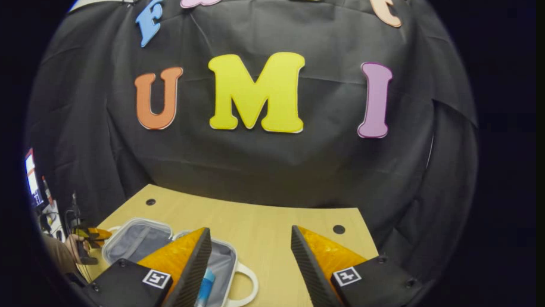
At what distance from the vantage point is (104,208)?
74.2cm

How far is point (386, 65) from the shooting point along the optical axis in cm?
58.8

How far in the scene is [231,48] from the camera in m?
0.630

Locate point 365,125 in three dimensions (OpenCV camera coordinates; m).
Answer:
(0.345, -0.120, 0.661)

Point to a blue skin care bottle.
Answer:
(205,287)

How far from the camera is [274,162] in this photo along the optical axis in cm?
73.8

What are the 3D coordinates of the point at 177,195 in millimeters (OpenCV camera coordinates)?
(-458, 230, 847)

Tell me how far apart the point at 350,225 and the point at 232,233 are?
48.2cm

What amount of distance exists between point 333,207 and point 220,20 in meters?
1.019

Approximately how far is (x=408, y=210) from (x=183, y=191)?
1.221 meters

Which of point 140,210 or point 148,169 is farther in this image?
point 148,169

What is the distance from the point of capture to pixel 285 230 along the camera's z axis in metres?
0.688

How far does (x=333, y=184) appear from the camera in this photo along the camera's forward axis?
77.7cm

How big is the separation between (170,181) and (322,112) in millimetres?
777

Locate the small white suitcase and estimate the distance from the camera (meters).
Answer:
(226, 304), 0.336 meters

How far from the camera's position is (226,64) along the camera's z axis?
25.49 inches

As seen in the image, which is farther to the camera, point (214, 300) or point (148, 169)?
point (148, 169)

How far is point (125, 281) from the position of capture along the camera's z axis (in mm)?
50

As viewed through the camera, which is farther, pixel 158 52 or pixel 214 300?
pixel 158 52
